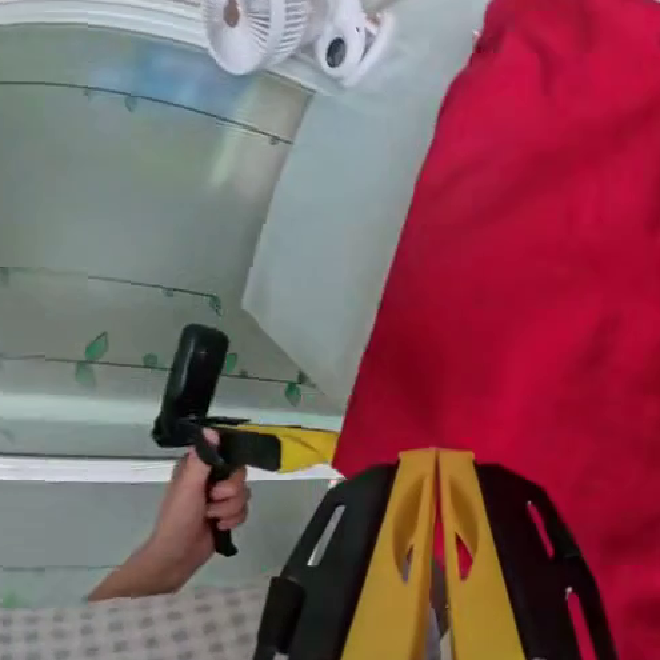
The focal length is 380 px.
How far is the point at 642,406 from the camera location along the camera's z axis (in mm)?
109

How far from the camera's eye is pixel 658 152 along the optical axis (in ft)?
0.39

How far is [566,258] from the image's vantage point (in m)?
0.15

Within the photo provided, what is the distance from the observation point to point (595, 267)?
0.14 meters

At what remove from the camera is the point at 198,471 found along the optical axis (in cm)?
30.0

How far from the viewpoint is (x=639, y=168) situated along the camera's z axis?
0.423 feet

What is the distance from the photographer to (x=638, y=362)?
114 millimetres
